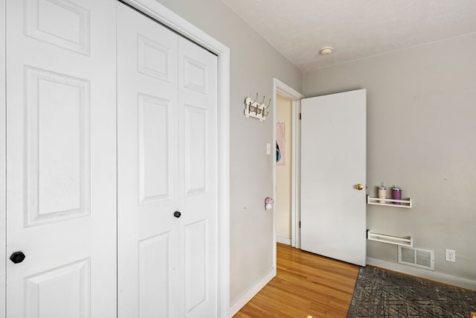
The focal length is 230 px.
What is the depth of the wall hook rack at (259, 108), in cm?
205.9
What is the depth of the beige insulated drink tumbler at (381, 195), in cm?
257.3
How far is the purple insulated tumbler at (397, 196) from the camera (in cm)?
249.4
